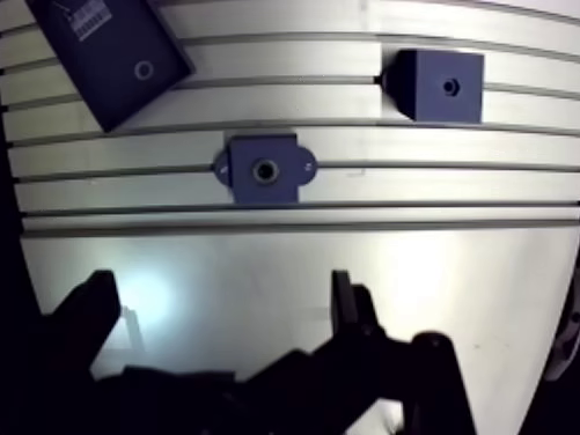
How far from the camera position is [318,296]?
57.0 cm

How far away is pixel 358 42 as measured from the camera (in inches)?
18.35

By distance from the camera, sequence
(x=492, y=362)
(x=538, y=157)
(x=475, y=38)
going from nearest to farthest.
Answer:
(x=475, y=38)
(x=538, y=157)
(x=492, y=362)

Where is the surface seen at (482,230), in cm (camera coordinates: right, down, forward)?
(24.6, 1.6, 53.2)

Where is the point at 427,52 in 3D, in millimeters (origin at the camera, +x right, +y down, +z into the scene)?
(135, -164, 403)

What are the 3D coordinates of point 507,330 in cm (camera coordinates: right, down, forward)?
(32.3, 16.6, 58.7)

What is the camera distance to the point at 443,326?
0.584 meters

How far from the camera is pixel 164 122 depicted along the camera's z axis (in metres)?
0.499

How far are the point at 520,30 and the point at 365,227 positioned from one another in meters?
0.317

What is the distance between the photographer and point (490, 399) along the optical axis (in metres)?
0.637

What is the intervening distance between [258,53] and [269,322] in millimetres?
342

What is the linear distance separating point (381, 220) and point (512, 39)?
0.282 meters

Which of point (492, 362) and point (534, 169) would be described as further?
point (492, 362)

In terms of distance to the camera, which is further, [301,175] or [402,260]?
[402,260]

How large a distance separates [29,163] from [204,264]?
0.907ft

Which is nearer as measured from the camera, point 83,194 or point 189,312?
point 83,194

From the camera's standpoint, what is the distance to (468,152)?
0.510 metres

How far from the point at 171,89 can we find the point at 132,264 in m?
0.229

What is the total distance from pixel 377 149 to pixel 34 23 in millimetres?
461

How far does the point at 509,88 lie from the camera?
48.4cm

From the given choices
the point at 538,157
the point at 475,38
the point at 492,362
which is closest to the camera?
the point at 475,38

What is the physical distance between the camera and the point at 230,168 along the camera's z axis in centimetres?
50.8

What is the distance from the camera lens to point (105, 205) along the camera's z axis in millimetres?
537
